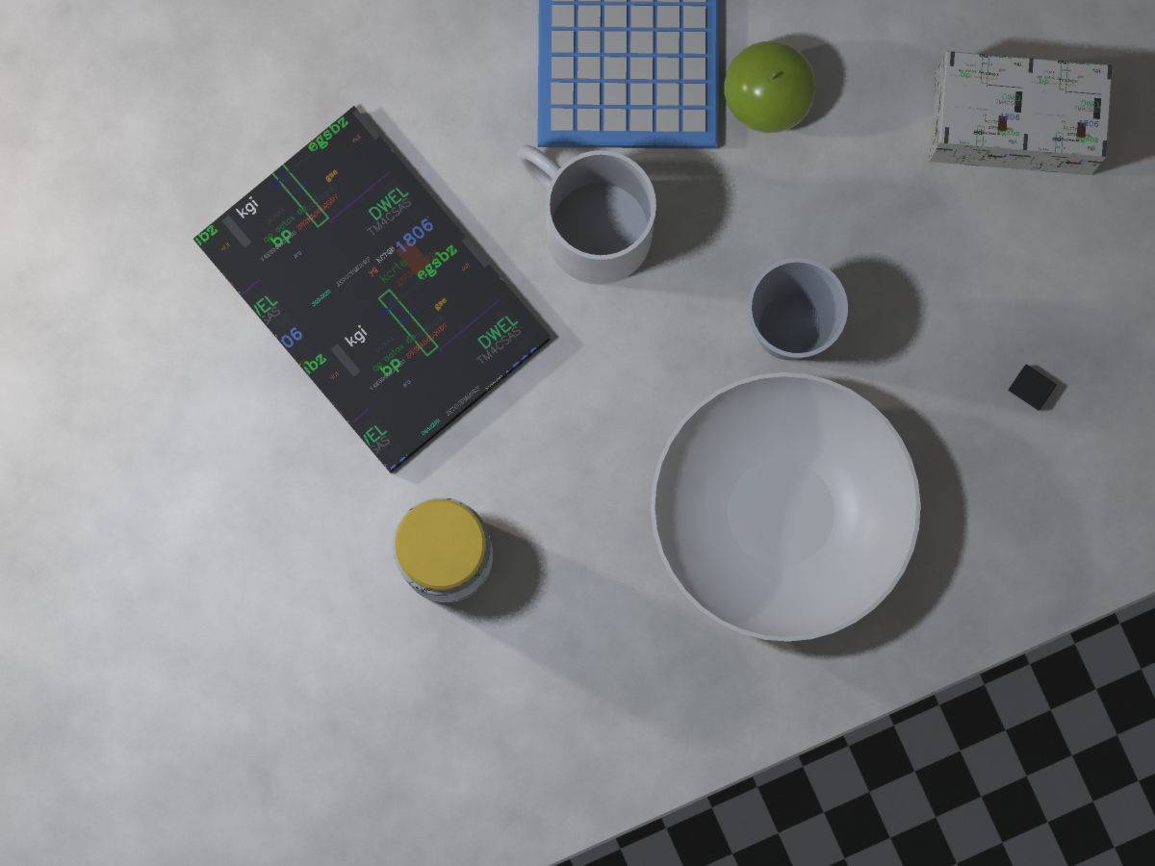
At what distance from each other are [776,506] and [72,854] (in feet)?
1.825

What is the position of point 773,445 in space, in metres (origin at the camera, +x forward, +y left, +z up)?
(2.389, -0.140, -0.009)

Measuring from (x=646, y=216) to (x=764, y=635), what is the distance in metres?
0.317

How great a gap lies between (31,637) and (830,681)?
56.9 centimetres

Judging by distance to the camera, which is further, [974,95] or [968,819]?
[968,819]

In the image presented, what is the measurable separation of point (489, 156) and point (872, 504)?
37.3 centimetres

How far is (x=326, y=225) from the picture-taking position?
7.854 ft

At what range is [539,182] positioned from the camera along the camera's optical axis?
2.385m

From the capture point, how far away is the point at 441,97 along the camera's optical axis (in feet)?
7.945

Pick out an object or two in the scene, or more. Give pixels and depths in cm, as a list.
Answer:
- cup [797, 308]: 240.1 cm
- block [1032, 387]: 238.6 cm

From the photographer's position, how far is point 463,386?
7.813 ft

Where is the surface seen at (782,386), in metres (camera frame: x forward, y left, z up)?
(2.359, -0.145, 0.033)

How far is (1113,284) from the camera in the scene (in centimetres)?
240.8

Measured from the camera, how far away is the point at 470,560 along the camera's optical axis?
7.443ft

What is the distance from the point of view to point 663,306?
240.5 centimetres

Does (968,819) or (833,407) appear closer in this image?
(833,407)

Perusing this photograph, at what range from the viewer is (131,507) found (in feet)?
7.836
